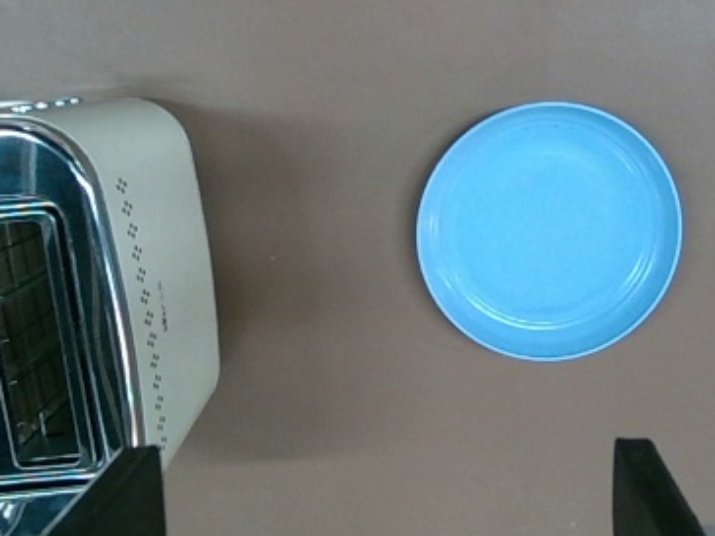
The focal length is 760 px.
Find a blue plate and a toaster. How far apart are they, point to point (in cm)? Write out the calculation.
Blue plate: pixel (550, 203), depth ≈ 57.8 cm
Toaster: pixel (57, 207), depth ≈ 39.4 cm
Difference across the image ≈ 28.2 cm
Depth difference = 57.8 − 39.4 = 18.4 cm
Distance = √(difference across the image² + depth difference²) = √(28.2² + 18.4²) = 33.7 cm
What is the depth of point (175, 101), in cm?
56.5
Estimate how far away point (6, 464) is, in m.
0.417
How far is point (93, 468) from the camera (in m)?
0.420
